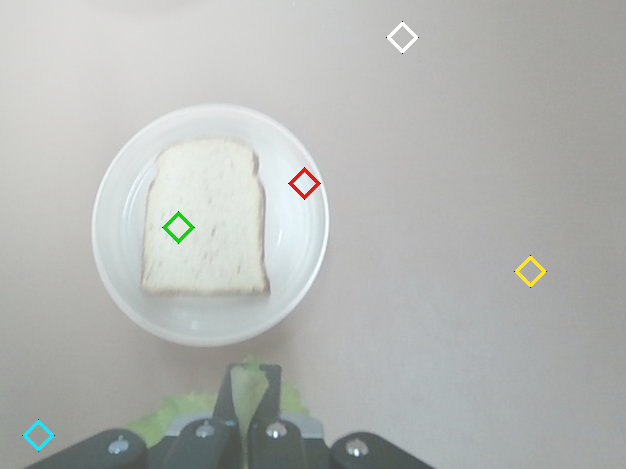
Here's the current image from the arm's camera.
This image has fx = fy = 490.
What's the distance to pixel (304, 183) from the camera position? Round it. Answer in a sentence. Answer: The depth of pixel (304, 183) is 16 inches.
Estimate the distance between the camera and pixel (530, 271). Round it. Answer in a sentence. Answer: From the lens, pixel (530, 271) is about 16 inches away.
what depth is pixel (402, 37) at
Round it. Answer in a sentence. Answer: The photo places pixel (402, 37) at a depth of 17 inches.
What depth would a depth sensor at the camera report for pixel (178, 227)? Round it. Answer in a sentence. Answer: The distance between the lens and pixel (178, 227) is 16 inches.
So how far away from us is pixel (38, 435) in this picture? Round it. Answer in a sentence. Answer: The camera is separated from pixel (38, 435) by 16 inches.
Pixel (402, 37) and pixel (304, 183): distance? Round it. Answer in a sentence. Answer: The estimated distance from pixel (304, 183) to pixel (402, 37) is 6 inches.
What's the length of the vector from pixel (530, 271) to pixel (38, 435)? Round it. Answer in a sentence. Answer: Pixel (38, 435) lies at a distance from pixel (530, 271) of about 17 inches.
